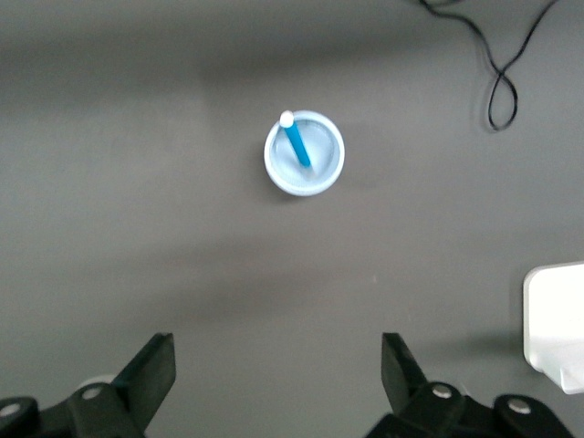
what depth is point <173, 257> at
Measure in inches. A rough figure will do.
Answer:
Roughly 21in.
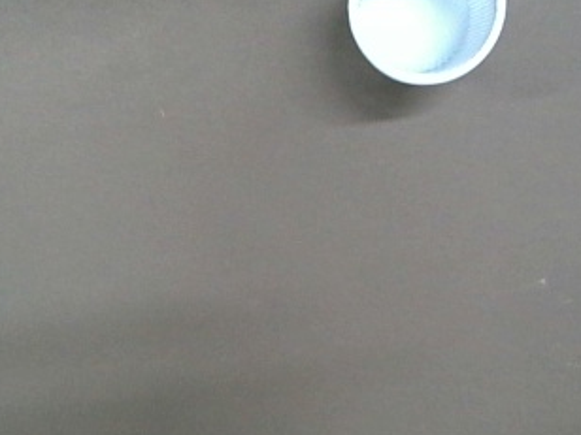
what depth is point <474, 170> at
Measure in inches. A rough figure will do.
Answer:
Roughly 21in.
